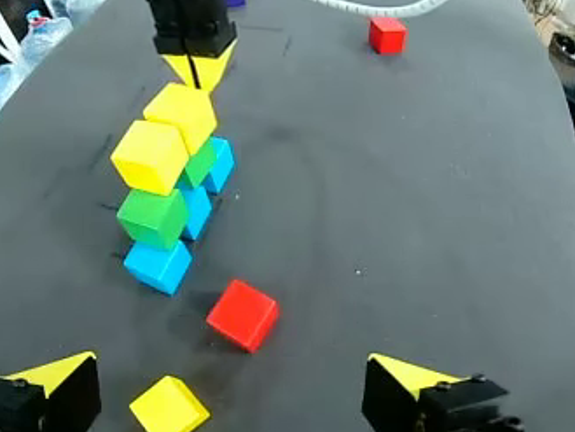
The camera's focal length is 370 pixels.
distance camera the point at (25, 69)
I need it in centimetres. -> The depth is 116.2 centimetres.
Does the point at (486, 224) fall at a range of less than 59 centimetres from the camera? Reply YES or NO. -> YES
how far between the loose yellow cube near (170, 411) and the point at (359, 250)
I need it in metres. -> About 0.160 metres apart.
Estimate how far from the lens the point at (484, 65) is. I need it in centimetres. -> It's roughly 36.1 centimetres from the lens.
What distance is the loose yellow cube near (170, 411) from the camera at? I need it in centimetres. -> It's roughly 17.4 centimetres from the lens.
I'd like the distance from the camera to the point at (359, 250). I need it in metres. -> Around 0.252 metres.
